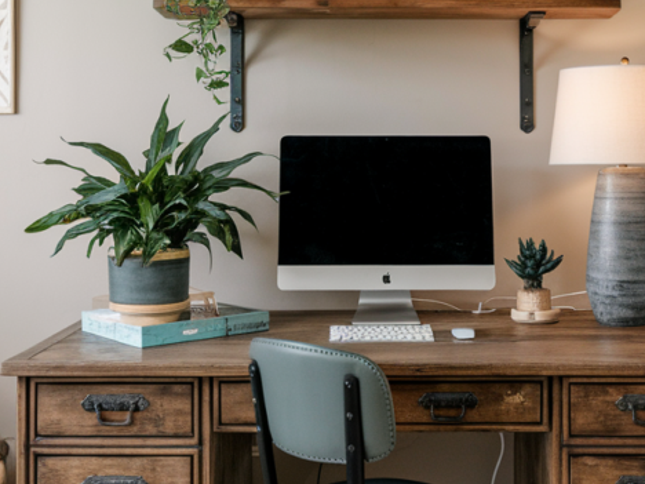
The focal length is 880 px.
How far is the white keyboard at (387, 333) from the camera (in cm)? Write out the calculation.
Opposite edges: (329, 333), (433, 332)
Physical span ≈ 23.7 cm
Apparent span = sqrt((433 - 329)^2 + (333 - 332)^2) = 104 px
Depth = focal length * physical span / apparent span = 880 * 23.7 / 104 = 200.5 cm
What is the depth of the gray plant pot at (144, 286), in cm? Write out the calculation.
Opposite edges: (108, 285), (188, 285)
Physical span ≈ 18.5 cm
Apparent span = 188 - 108 = 80 px
Depth = focal length * physical span / apparent span = 880 * 18.5 / 80 = 203.5 cm
